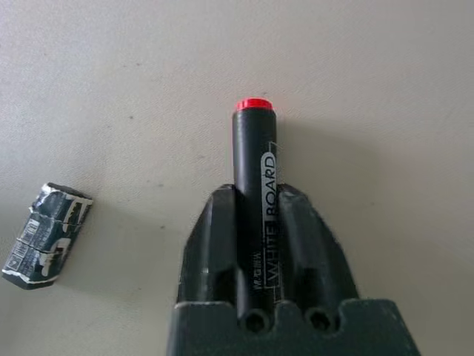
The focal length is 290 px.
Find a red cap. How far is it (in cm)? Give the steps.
Location: (259, 103)
Opposite edges: (237, 104), (270, 103)
Size in the image = sqrt((270 - 237)^2 + (104 - 103)^2) = 33 px
True size: about 1.3 cm
Depth = focal length * true size / size in the image = 290 * 1.3 / 33 = 11.4 cm
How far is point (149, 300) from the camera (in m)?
0.12
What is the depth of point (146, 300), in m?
0.12
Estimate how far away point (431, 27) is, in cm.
13.2
